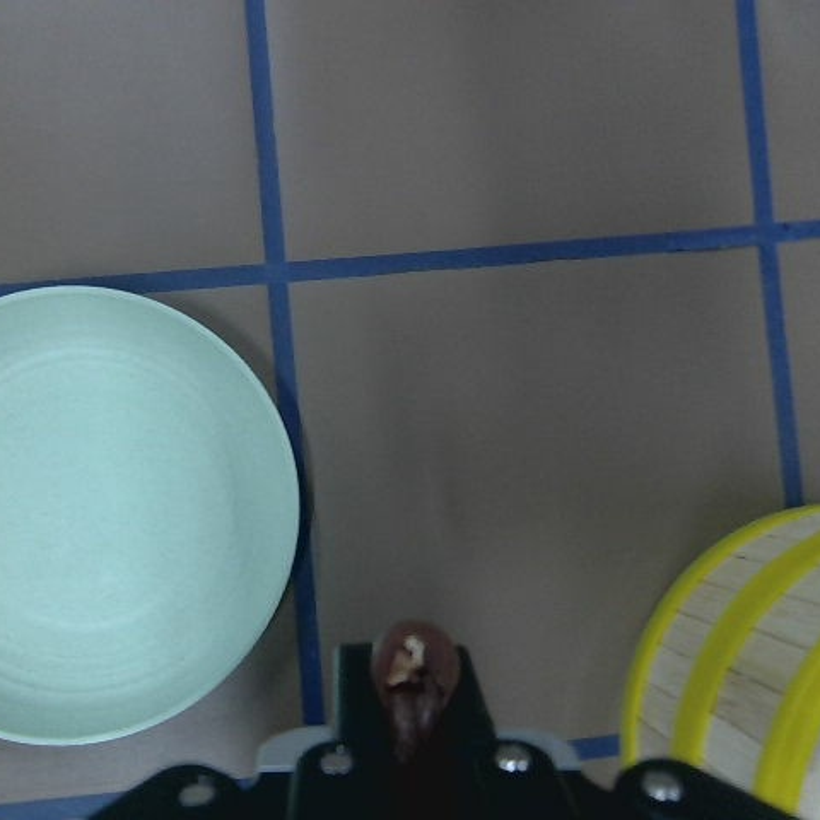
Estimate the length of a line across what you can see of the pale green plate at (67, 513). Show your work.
Actual span ≈ 20.0 cm
Edges: (67, 287), (67, 743)
Span in pixels = 743 - 287 = 456 px
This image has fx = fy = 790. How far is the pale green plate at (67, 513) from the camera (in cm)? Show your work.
Distance from the camera = focal length · actual span / span in pixels = 790 · 20.0 / 456 = 34.6 cm
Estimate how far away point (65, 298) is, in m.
0.356
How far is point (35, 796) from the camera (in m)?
0.362
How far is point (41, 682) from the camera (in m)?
0.360
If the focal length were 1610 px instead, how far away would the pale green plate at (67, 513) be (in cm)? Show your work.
Distance from the camera = focal length · actual span / span in pixels = 1610 · 20.0 / 456 = 70.6 cm
